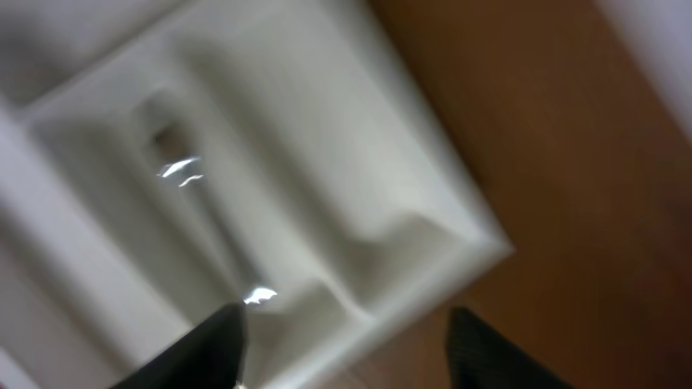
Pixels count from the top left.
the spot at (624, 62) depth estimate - 34 cm
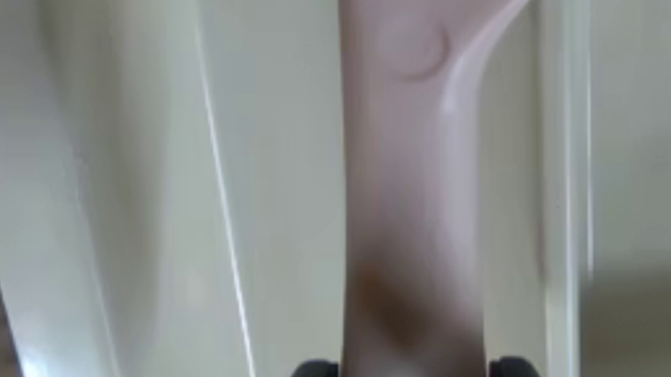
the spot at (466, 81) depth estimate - 8 cm
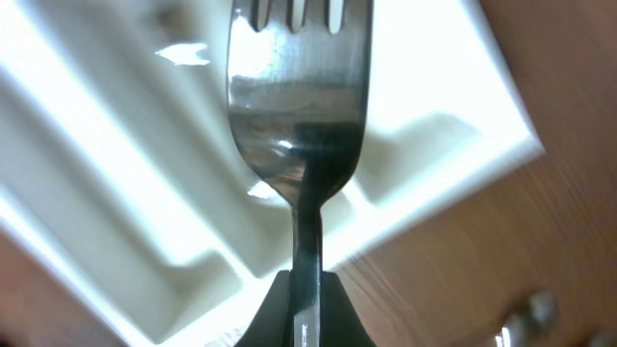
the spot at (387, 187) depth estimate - 25 cm
